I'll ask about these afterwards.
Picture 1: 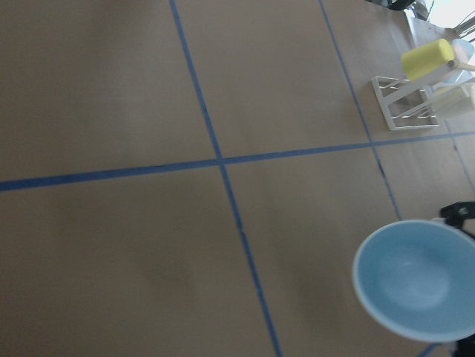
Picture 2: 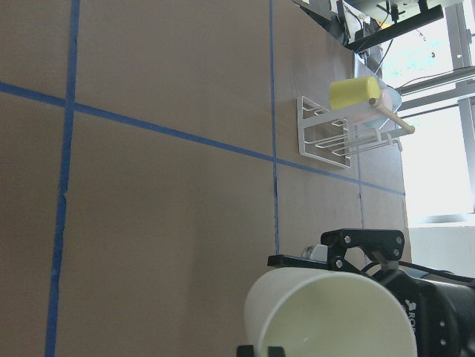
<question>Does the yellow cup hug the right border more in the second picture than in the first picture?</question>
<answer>no</answer>
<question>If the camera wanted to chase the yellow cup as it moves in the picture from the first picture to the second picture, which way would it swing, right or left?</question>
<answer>left</answer>
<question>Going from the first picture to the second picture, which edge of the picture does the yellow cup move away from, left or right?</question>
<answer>right</answer>
